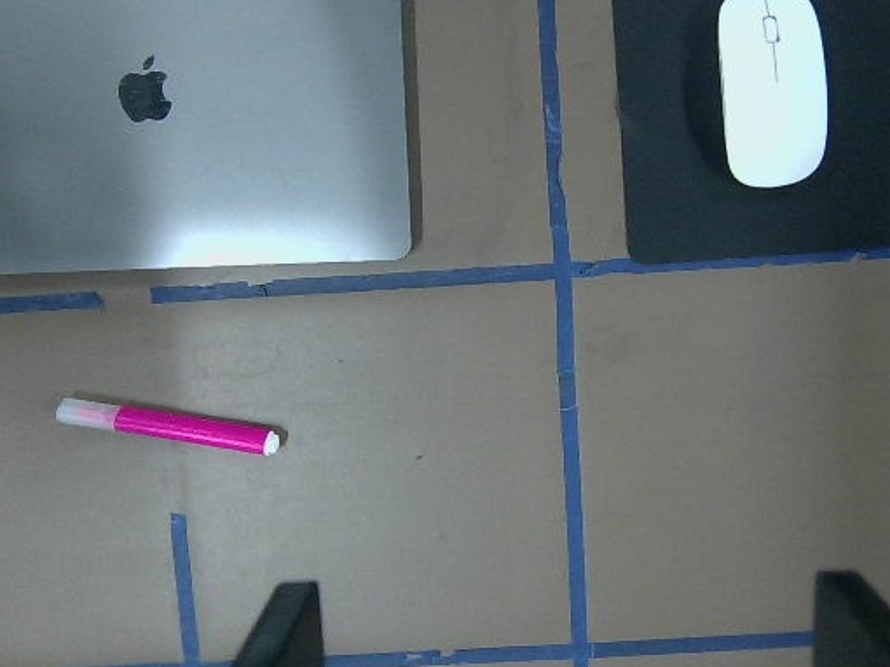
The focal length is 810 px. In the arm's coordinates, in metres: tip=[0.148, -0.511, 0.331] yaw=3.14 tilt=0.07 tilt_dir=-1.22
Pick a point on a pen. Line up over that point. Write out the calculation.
Pen: at (74, 411)
Spot straight below the gripper: (538, 381)
Offset right in the image ~ -0.287 m
Offset up in the image ~ -0.014 m
Image right, in the arm's axes = (cos(yaw), sin(yaw)) = (cos(3.14), sin(3.14)) = (-1.000, 0.002)
Image up, in the arm's axes = (-sin(yaw), cos(yaw)) = (-0.002, -1.000)
Move = offset right * image right + offset up * image up = -0.287 * (-1.000, 0.002) + (-0.014) * (-0.002, -1.000) = (0.287, 0.013) m
New position = tip + move = (0.148, -0.511) + (0.287, 0.013) = (0.435, -0.498) m
Length of the move = sqrt(0.287**2 + 0.013**2) = 0.287 m
Lined up to begin with (within 0.02 m)? 0.287 >= 0.02, so no
